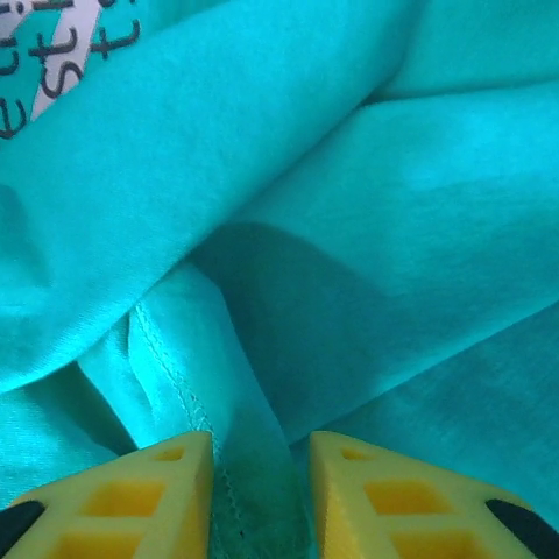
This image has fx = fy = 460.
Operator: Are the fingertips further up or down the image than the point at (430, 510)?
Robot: Up
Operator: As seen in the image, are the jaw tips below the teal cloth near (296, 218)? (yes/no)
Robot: Yes
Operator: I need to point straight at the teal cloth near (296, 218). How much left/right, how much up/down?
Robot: Right 1.1 cm, then up 3.1 cm
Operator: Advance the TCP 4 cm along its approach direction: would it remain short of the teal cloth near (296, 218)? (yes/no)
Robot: Yes
